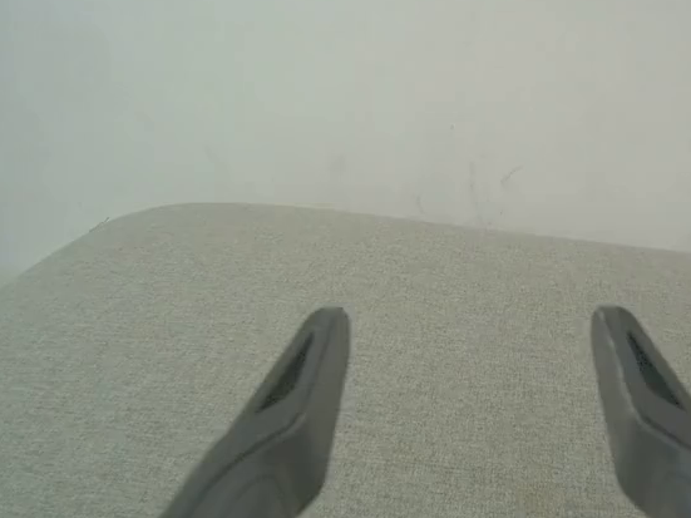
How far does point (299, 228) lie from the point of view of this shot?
0.492 metres
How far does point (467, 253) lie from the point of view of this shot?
0.437 metres
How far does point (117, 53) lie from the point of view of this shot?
0.675 metres
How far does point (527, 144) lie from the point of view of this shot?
0.579 metres
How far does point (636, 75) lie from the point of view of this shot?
0.517 metres
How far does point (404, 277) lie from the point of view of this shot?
0.408 metres
